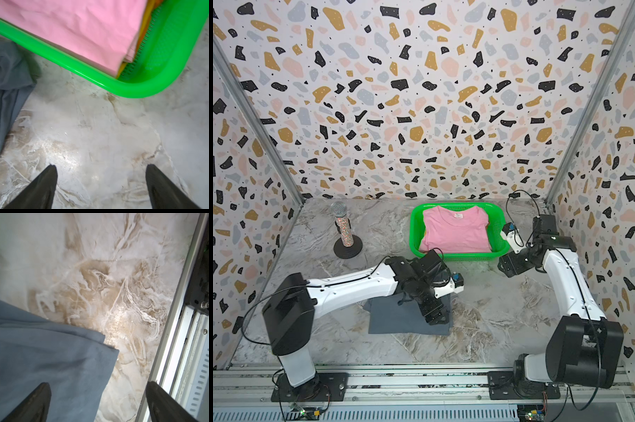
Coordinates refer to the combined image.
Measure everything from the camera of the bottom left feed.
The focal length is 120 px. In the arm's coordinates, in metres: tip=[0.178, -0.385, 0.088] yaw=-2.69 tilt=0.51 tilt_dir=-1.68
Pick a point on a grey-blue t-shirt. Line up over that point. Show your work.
Grey-blue t-shirt: at (15, 357)
Going straight down, the gripper lands at: (85, 357)
Gap right in the picture ≈ -0.082 m
Gap up in the picture ≈ 0.008 m
Picture right, in the arm's axes = (cos(yaw), sin(yaw)) = (cos(-2.69), sin(-2.69)) = (-0.900, -0.436)
Picture up, in the arm's axes = (-sin(yaw), cos(yaw)) = (0.436, -0.900)
Move = gap right × picture right + gap up × picture up = -0.082 × (-0.900, -0.436) + 0.008 × (0.436, -0.900) = (0.077, 0.029) m
Target = tip + move = (0.178, -0.385) + (0.077, 0.029) = (0.255, -0.356) m
Length of the move = √(0.077² + 0.029²) = 0.082 m
Lined up already (within 0.02 m)? 0.082 ≥ 0.02, so no
